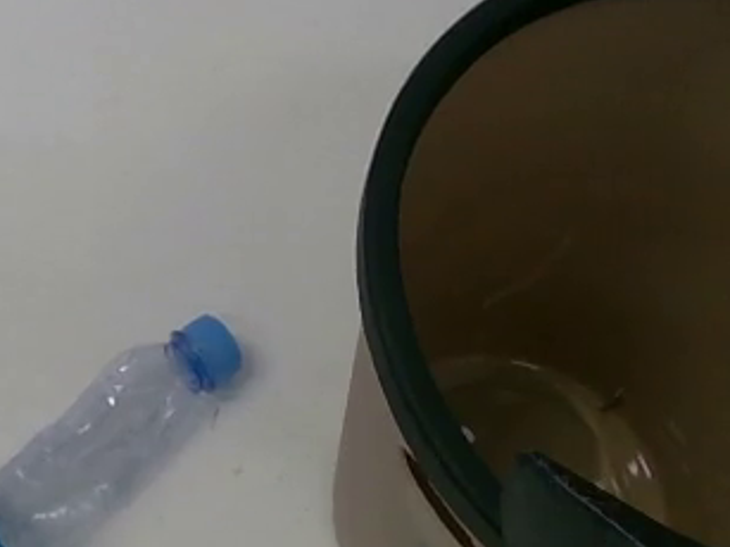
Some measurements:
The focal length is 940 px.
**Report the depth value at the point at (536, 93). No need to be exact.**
Maybe 29 cm.

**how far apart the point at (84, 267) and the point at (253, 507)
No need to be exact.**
Estimated: 15 cm.

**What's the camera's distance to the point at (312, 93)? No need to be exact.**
54 cm.

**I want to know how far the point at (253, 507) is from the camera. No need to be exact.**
42 cm.

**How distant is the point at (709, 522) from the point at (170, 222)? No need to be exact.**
Around 29 cm, point to point.

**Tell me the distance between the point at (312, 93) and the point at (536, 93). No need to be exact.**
Estimated: 27 cm.

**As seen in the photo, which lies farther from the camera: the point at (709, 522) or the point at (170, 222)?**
The point at (170, 222) lies farther out.

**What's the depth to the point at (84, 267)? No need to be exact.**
Looks like 47 cm.

